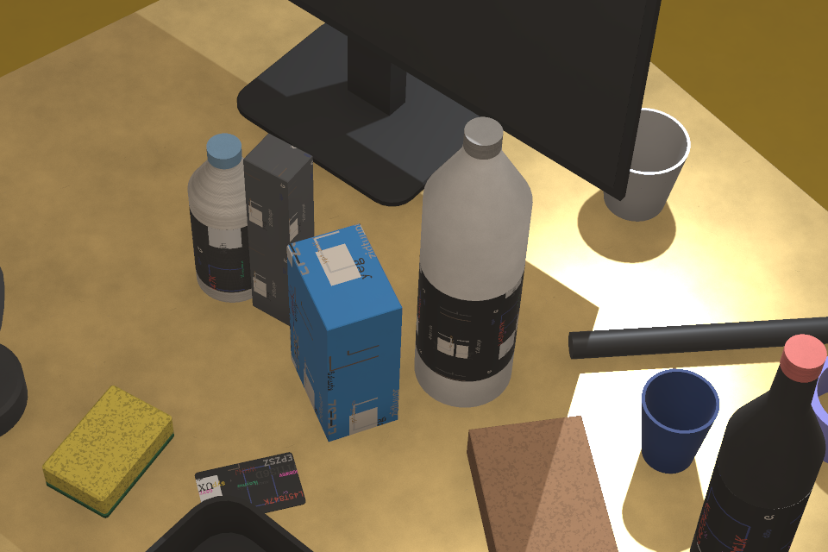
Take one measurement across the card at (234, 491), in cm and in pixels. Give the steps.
True size ≈ 8.6 cm
Endpoints: (200, 499), (298, 477)
Apparent size = sqrt((298 - 200)^2 + (499 - 477)^2) = 100 px
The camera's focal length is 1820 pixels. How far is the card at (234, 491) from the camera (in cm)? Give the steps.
Distance from the camera = focal length * true size / apparent size = 1820 * 8.6 / 100 = 156.5 cm
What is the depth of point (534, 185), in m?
1.775
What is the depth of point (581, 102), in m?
1.584
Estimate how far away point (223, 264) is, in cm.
163.0
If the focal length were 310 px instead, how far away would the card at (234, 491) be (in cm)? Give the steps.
Distance from the camera = focal length * true size / apparent size = 310 * 8.6 / 100 = 26.7 cm
